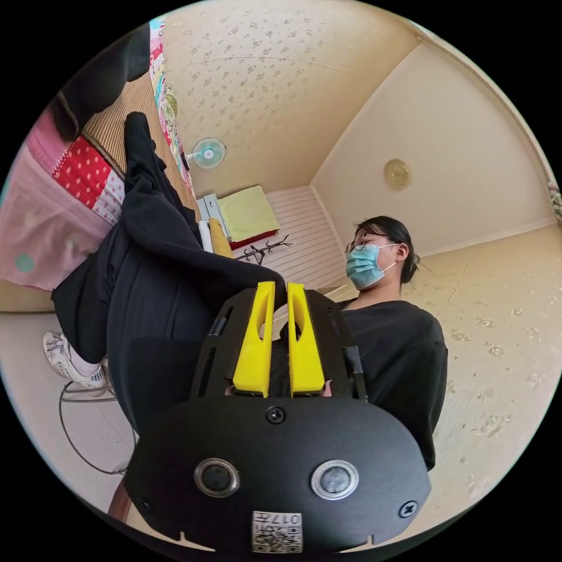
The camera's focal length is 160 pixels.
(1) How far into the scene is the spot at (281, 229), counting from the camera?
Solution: 391 cm
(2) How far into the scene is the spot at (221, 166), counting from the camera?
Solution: 242 cm
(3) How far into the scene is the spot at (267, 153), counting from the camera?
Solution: 253 cm
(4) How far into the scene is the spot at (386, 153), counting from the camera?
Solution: 202 cm
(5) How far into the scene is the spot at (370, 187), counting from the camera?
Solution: 272 cm
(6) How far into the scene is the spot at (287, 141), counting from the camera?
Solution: 235 cm
